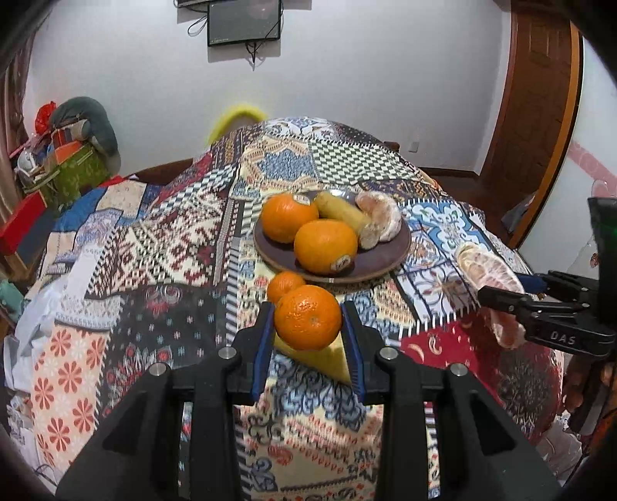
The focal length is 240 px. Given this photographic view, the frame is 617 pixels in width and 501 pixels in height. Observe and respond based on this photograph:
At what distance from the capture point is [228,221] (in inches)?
12.59

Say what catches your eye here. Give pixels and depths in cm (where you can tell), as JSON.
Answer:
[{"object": "brown plate", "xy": [386, 258], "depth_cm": 25.6}, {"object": "wooden door", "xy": [536, 116]}]

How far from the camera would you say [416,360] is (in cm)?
17.4

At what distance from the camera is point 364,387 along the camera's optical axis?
0.066 metres

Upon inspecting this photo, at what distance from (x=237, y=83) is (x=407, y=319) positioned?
1.436 m

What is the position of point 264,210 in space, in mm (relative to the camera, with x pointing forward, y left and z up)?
(264, 50, 43)

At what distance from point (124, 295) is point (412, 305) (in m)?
0.316

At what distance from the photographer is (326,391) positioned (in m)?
0.156

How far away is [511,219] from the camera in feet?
4.182

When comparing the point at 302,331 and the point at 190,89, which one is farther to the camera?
the point at 190,89

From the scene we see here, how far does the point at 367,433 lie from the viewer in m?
0.125

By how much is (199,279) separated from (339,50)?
4.872ft

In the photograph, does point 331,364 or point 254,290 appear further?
point 254,290

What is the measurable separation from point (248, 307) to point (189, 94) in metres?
1.418

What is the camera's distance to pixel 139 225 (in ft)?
0.965

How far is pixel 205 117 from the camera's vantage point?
3.841 feet

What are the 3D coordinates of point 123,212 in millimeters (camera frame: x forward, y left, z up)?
(643, 657, 129)

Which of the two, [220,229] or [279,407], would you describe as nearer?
[279,407]
